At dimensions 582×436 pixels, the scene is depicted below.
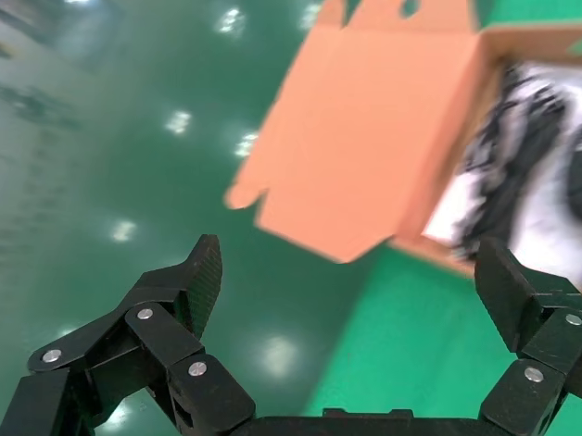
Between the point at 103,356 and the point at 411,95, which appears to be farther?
the point at 411,95

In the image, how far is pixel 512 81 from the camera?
0.39m

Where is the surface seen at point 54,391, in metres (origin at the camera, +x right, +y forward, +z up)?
(-0.048, 0.086, -0.035)

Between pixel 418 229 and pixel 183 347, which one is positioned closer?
pixel 183 347

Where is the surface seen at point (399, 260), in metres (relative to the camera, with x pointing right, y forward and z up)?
(0.115, 0.414, -0.045)

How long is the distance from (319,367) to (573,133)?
338 millimetres

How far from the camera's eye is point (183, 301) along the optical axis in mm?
123

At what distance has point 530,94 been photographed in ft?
1.21

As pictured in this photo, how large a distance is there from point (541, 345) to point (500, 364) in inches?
11.25

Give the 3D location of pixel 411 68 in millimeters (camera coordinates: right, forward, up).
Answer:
(129, 424, 160)

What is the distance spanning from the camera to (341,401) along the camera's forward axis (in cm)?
40.5

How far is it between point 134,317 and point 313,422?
0.06 meters

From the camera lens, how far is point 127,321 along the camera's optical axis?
106mm

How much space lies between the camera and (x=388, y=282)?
0.41 meters

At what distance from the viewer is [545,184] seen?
340 millimetres

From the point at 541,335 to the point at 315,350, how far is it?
371mm

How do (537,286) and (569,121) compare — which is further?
(569,121)

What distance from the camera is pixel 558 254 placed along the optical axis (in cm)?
32.0

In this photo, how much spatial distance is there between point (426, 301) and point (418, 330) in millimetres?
30

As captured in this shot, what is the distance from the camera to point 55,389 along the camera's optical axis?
0.283 feet

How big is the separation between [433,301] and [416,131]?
0.17m
